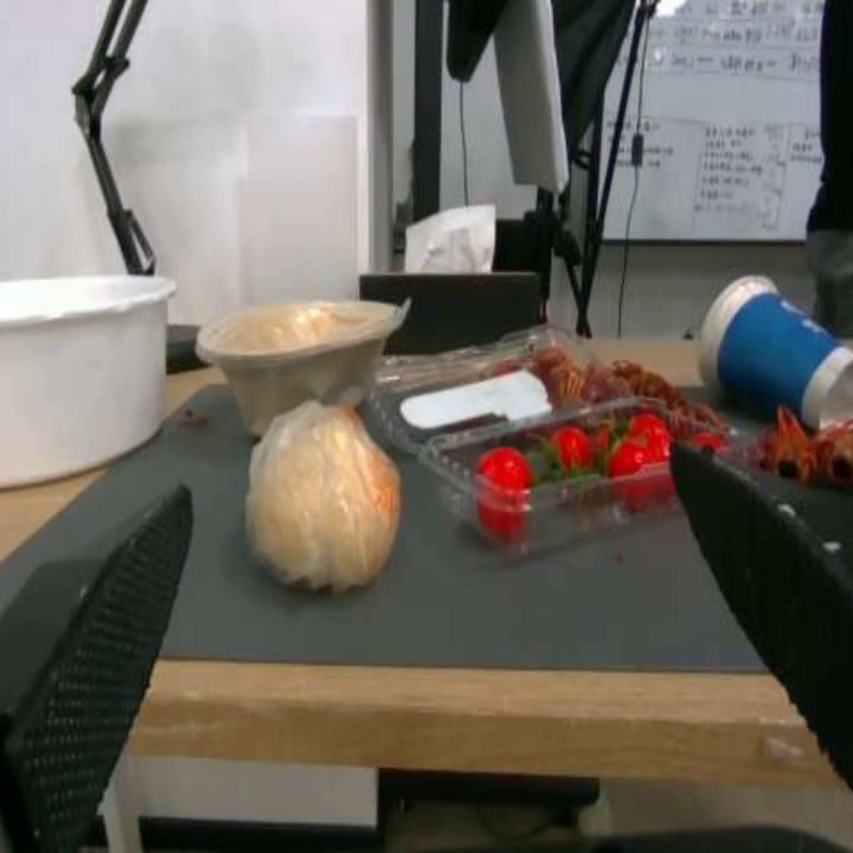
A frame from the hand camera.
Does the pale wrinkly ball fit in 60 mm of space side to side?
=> No
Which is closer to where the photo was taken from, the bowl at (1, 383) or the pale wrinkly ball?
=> pale wrinkly ball
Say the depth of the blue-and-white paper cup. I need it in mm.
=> 486
